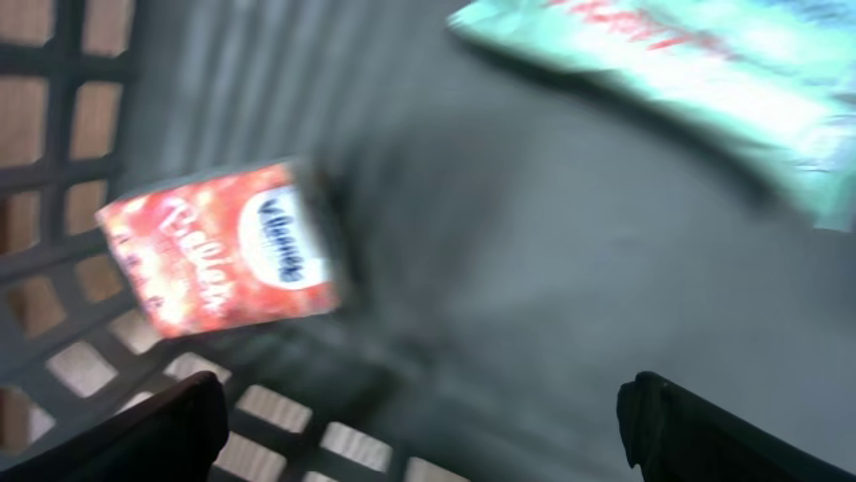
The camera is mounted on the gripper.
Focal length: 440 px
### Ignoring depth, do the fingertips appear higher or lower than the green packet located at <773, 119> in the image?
Lower.

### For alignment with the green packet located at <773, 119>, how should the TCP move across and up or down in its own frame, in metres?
0.090 metres right, 0.052 metres up.

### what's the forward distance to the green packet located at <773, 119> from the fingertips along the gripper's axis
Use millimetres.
About 43 millimetres.

